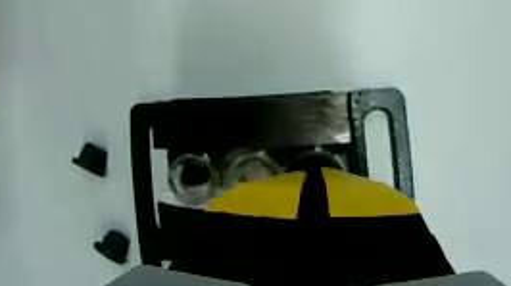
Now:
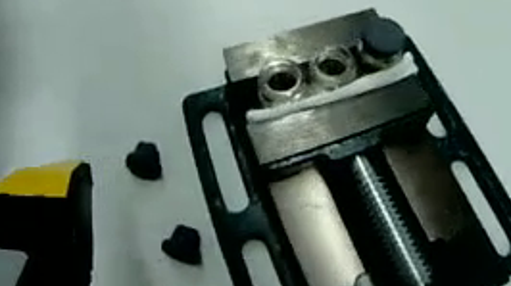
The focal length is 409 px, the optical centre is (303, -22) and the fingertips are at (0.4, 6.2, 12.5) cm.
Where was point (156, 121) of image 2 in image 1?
[110, 117]
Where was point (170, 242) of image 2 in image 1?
[101, 244]
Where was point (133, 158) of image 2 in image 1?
[79, 161]
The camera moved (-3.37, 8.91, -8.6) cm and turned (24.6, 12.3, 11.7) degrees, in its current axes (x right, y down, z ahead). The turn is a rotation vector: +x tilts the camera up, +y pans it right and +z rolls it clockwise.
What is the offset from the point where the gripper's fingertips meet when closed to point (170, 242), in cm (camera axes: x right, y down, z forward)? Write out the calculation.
Match in image 1: (101, 244)
Lens distortion: too large to triangulate
Estimated depth ≈ 14.6 cm
Right of the camera ≈ -5.9 cm
Down from the camera ≈ 11.7 cm
From the fingertips = (right, down, depth) − fingertips = (-5.9, 11.7, 14.6) − (0.4, 6.2, 12.5) = (-6.3, 5.5, 2.1) cm
Between the fingers? no
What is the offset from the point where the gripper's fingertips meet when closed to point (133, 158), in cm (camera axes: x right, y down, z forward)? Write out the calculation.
Match in image 1: (79, 161)
Lens distortion: too large to triangulate
Estimated depth ≈ 17.3 cm
Right of the camera ≈ -8.3 cm
Down from the camera ≈ 8.8 cm
From the fingertips = (right, down, depth) − fingertips = (-8.3, 8.8, 17.3) − (0.4, 6.2, 12.5) = (-8.7, 2.6, 4.8) cm
Between the fingers? no
